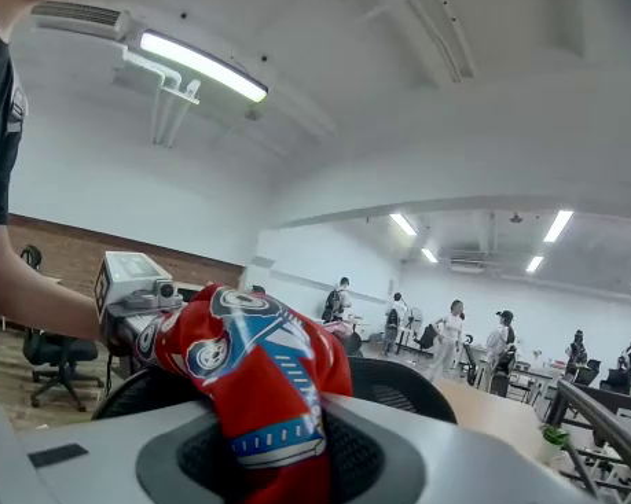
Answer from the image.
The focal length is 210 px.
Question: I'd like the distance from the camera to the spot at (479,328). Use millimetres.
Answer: 4786

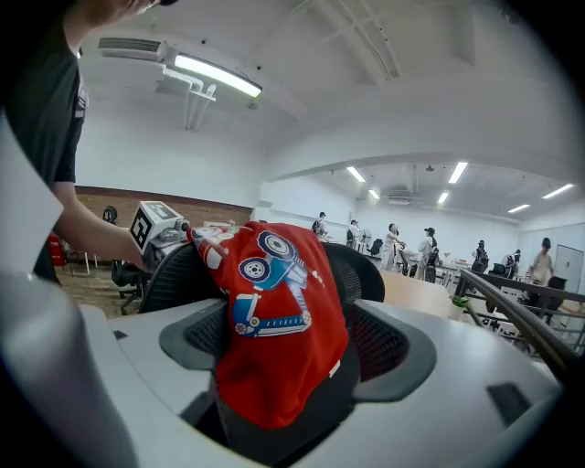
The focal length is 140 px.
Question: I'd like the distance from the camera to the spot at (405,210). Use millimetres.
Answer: 4906

